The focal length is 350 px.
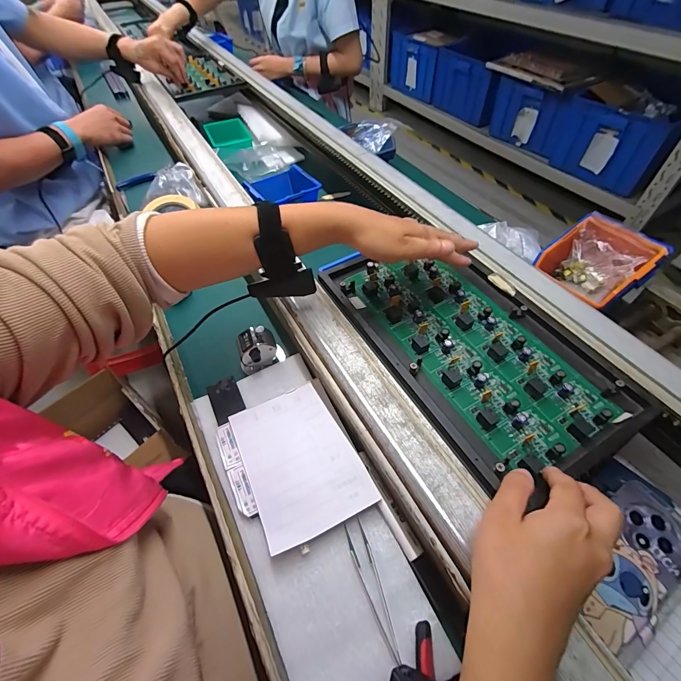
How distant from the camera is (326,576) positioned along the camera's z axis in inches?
11.92

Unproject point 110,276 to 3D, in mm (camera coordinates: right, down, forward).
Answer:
(-187, -52, 286)

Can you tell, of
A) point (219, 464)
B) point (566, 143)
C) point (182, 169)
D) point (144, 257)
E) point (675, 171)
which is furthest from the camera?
point (566, 143)

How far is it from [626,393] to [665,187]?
6.030 ft

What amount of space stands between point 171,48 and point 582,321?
1138 mm

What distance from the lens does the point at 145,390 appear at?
1.292 metres

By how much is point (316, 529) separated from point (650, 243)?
57.4 centimetres

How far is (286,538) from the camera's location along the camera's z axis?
0.300 m

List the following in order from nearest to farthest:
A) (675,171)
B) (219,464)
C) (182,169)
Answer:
(219,464) < (182,169) < (675,171)

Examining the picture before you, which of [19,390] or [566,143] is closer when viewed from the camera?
[19,390]

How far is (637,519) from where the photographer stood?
0.338 m

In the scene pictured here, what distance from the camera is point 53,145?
2.368 feet

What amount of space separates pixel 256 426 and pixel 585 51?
7.816 feet

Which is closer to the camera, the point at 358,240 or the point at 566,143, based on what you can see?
the point at 358,240

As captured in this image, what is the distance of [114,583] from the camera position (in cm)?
23.6

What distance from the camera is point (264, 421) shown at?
37.3cm

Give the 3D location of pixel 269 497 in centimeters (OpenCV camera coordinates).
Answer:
(-6.6, 14.6, 32.7)

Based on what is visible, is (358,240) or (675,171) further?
(675,171)

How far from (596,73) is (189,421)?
2.417 m

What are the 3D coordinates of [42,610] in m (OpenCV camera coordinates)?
(-0.174, 0.157, 0.204)

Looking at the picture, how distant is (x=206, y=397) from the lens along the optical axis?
409mm

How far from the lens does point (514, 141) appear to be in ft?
6.972

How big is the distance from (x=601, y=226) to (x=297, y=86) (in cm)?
120.2
